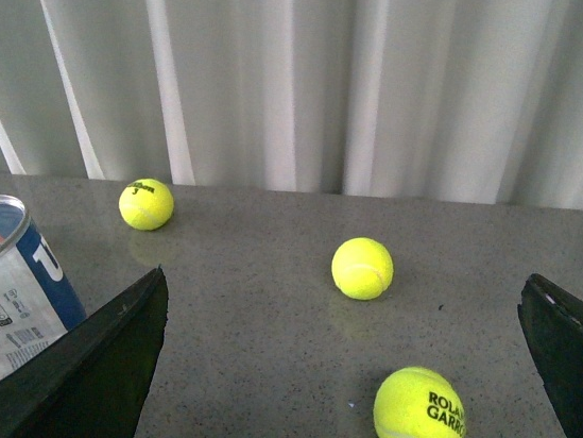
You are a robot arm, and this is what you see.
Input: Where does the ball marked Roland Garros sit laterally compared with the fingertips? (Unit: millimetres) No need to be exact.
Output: Looks like 75 mm to the right.
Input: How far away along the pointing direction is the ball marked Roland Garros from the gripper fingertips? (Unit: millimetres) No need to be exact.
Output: The ball marked Roland Garros: 103 mm.
